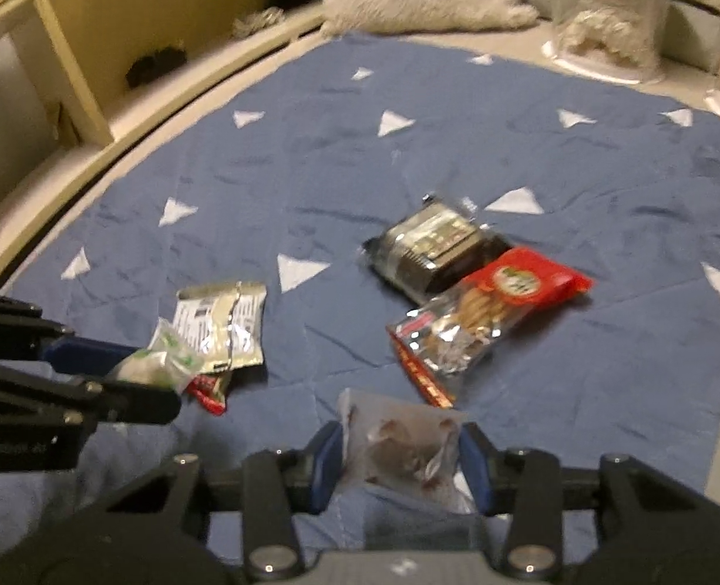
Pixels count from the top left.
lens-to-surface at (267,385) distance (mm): 260
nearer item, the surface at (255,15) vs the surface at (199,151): surface at (199,151)
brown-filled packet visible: Yes
